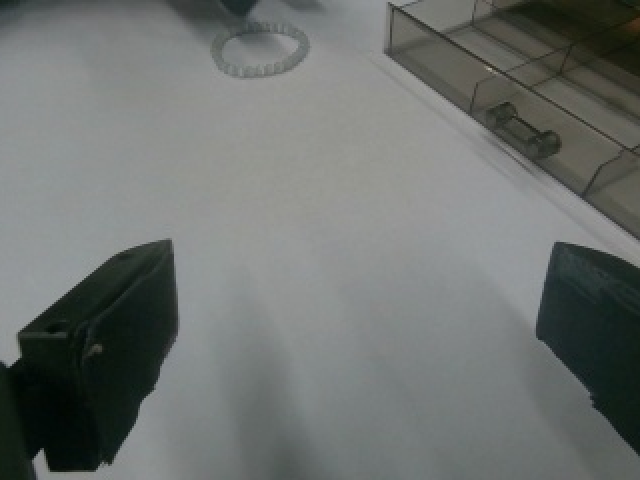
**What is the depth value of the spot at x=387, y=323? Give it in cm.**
Approximately 15.3 cm.

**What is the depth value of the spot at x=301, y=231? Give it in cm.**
Approximately 18.1 cm.

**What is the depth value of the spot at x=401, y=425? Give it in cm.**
Approximately 13.1 cm.

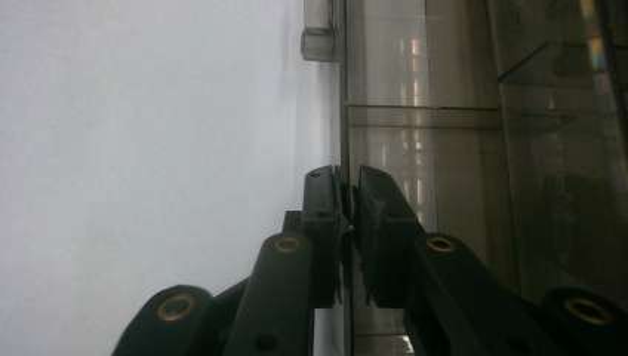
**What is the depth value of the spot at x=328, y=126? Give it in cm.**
Approximately 12.1 cm.

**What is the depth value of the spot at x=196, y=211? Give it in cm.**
Approximately 11.2 cm.

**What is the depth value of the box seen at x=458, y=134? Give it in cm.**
Approximately 12.1 cm.

